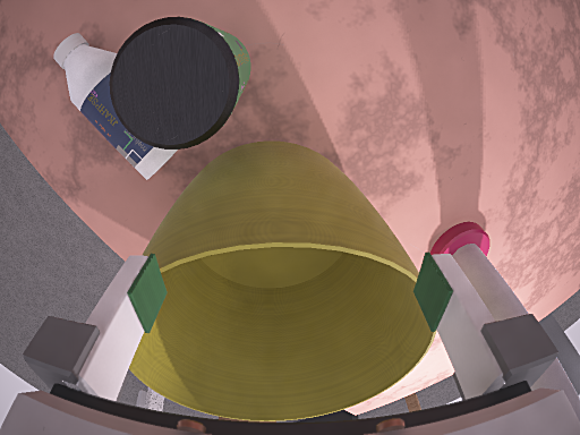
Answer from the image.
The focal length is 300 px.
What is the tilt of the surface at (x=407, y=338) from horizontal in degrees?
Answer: 89
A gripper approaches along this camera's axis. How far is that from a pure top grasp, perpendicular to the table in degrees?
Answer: 33
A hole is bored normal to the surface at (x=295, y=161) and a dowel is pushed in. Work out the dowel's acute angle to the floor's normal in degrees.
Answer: 85
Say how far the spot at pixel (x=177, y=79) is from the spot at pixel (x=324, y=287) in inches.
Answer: 10.8
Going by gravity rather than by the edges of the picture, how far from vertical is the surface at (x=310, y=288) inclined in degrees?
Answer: 8
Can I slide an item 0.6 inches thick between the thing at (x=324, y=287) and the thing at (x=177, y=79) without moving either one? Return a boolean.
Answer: true
